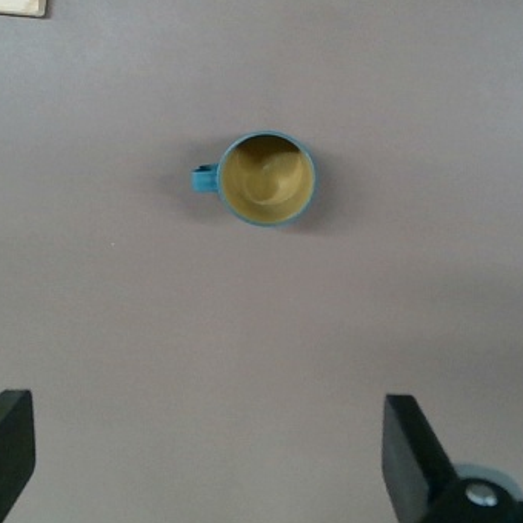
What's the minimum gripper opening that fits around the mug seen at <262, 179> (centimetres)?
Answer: 9.4
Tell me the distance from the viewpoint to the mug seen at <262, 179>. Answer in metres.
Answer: 0.602
